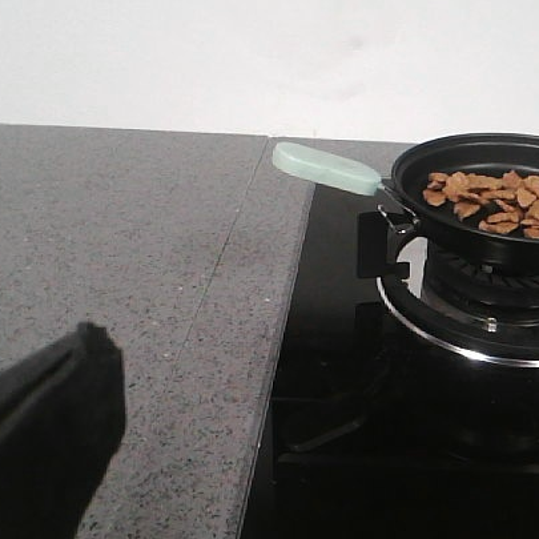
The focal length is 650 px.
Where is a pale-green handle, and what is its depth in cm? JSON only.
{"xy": [317, 165], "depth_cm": 35.9}
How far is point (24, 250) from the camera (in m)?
0.488
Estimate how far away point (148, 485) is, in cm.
31.6
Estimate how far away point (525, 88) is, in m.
0.669
